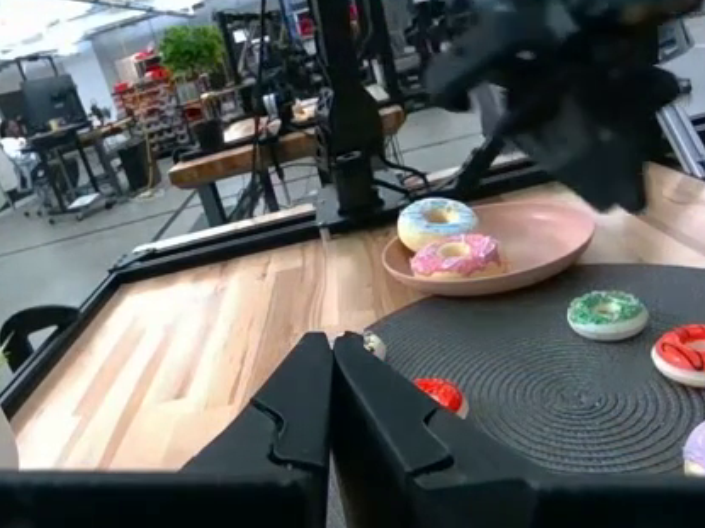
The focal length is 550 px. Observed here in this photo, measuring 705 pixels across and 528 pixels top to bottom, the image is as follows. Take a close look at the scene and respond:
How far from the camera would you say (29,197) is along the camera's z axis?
4.233 meters

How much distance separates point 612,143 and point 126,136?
464.1cm

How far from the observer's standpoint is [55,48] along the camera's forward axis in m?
4.166

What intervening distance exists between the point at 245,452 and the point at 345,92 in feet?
2.193

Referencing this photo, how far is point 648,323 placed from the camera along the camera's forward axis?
0.412 metres

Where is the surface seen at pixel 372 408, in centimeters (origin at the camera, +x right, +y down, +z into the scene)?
(0.3, 1.9, 7.3)

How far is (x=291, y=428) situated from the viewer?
66mm

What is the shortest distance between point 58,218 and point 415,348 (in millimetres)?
4576

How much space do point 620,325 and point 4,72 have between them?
4937 millimetres

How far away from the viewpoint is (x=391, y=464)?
6.5cm

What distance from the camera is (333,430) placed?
87 mm

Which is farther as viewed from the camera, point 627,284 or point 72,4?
point 72,4

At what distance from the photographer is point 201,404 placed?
0.449m

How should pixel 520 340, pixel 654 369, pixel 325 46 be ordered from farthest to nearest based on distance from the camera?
pixel 325 46, pixel 520 340, pixel 654 369

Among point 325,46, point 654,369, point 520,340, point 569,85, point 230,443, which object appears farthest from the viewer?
point 325,46

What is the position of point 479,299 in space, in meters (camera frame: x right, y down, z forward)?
(0.111, 0.032, 0.501)

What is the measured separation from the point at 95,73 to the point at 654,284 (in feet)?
15.533

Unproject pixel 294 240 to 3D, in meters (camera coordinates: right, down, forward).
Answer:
(-0.084, -0.034, 0.785)

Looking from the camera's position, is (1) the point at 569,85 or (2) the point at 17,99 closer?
(1) the point at 569,85

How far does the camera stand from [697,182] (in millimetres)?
633

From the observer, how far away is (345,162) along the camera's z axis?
0.742 meters

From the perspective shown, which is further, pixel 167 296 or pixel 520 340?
pixel 167 296

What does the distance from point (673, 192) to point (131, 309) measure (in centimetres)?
64.5
